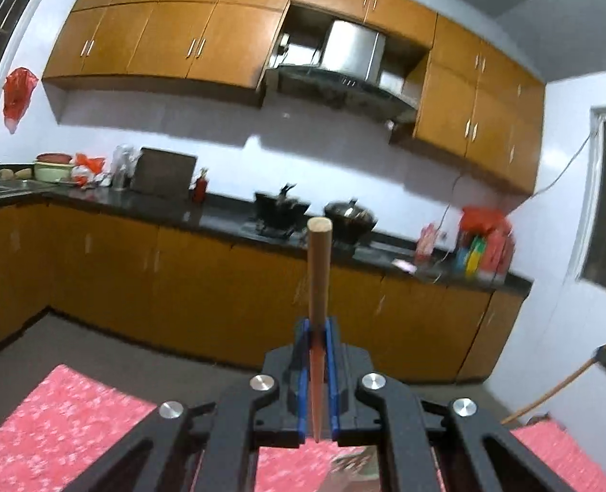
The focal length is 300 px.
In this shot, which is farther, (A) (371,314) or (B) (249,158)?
(B) (249,158)

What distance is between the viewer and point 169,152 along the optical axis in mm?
1724

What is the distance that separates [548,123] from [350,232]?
1861mm

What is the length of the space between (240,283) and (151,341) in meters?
0.64

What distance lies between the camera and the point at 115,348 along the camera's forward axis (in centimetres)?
131.1

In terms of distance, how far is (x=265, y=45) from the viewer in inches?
52.77

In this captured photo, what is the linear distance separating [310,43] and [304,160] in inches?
33.58

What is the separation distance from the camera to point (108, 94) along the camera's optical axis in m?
1.61

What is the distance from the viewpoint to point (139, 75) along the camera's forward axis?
1303mm

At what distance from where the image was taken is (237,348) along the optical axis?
1.46 metres

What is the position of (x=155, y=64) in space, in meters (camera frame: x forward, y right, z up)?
(1.296, -0.856, 1.036)

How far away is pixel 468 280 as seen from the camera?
155.3 centimetres

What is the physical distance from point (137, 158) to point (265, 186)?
35.31 inches

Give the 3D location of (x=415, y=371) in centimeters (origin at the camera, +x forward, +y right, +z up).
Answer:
(162.8, 70.1, -78.9)

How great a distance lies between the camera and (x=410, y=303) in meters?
1.51

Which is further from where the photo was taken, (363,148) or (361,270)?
(363,148)
